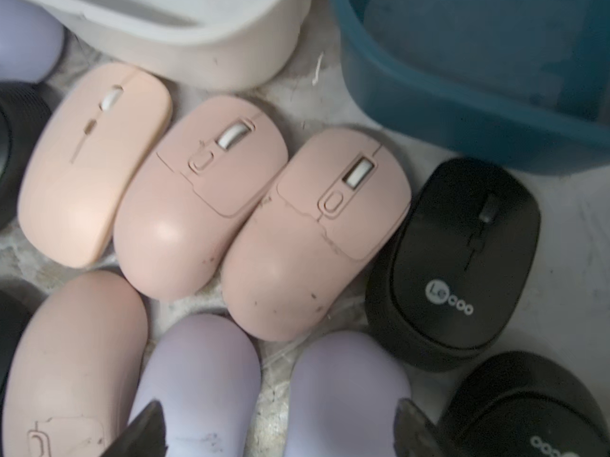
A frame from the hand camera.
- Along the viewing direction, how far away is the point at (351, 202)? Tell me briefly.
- 14.5 cm, roughly.
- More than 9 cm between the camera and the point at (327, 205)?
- yep
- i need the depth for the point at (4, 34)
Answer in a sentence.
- The depth is 16.8 cm.
